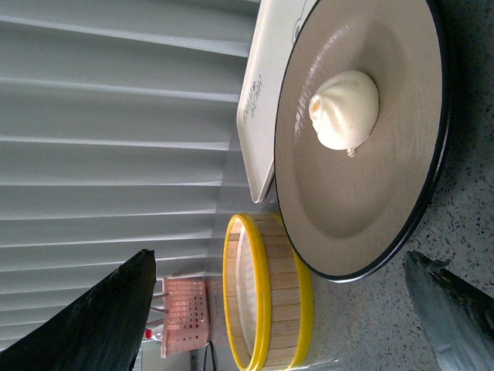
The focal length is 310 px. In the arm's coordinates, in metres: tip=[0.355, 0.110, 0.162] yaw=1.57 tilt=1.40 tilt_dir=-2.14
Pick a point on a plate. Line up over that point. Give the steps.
Plate: pixel (352, 210)
Where the gripper would land: right of the picture
Gap right in the picture ≈ -0.118 m
Gap up in the picture ≈ 0.011 m
Picture right, in the arm's axes = (cos(yaw), sin(yaw)) = (cos(1.57), sin(1.57)) = (0.001, 1.000)
Picture up, in the arm's axes = (-sin(yaw), cos(yaw)) = (-1.000, 0.001)
Move = gap right · picture right + gap up · picture up = -0.118 · (0.001, 1.000) + 0.011 · (-1.000, 0.001) = (-0.011, -0.118) m
New position = tip + move = (0.355, 0.110) + (-0.011, -0.118) = (0.344, -0.008) m
Length of the move = √((-0.011)² + (-0.118)²) = 0.119 m
Lined up to begin with (within 0.02 m)? 0.119 ≥ 0.02, so no
